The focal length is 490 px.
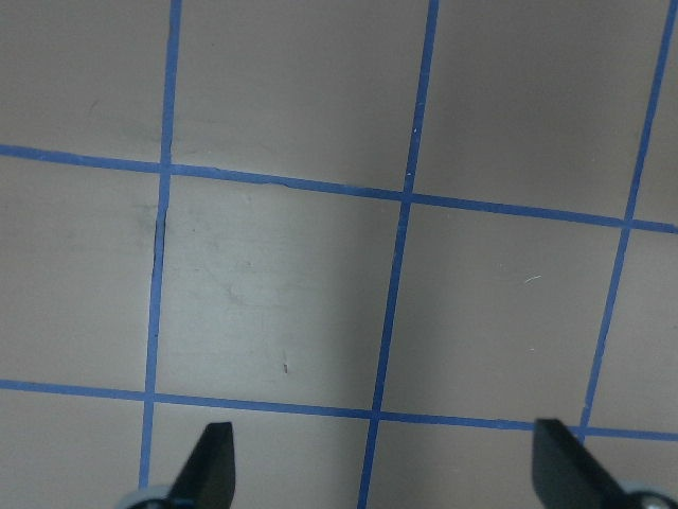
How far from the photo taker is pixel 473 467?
556 mm

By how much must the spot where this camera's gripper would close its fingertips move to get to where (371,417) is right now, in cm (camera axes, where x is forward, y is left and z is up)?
(37.6, -1.8, -12.1)

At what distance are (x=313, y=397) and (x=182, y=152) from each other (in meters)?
0.286

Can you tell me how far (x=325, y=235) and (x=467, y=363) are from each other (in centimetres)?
20.9

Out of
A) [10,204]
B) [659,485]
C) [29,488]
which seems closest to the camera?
[10,204]

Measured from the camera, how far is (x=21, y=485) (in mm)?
520

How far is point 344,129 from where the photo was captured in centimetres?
48.5

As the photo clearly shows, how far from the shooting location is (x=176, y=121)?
47.2cm

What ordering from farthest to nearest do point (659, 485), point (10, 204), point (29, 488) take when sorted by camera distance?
point (659, 485)
point (29, 488)
point (10, 204)

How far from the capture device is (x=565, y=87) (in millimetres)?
495

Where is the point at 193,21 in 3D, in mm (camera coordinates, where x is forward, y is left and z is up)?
(458, 141, 217)

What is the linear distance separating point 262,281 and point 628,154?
0.404m

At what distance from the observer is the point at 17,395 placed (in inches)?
19.81

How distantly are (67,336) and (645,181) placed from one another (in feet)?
2.040

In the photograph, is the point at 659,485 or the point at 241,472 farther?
the point at 659,485

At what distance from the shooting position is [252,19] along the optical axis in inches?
18.18

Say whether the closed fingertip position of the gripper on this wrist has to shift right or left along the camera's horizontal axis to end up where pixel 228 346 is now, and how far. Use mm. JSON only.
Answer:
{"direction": "left", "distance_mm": 132}

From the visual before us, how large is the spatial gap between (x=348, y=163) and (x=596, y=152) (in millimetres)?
260

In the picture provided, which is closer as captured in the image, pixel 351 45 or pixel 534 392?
pixel 351 45

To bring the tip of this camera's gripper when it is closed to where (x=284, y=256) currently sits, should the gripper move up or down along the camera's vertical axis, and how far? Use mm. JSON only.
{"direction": "up", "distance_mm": 56}

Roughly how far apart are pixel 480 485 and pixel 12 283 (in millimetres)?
545

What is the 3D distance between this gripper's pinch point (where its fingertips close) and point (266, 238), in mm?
356

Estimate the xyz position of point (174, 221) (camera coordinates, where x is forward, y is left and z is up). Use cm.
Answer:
(48.7, 16.8, 3.2)

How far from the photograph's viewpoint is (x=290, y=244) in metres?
0.500

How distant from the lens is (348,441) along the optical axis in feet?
1.770

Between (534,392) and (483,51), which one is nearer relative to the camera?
(483,51)

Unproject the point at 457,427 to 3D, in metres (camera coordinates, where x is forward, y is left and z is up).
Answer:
(0.547, -0.127, -0.194)
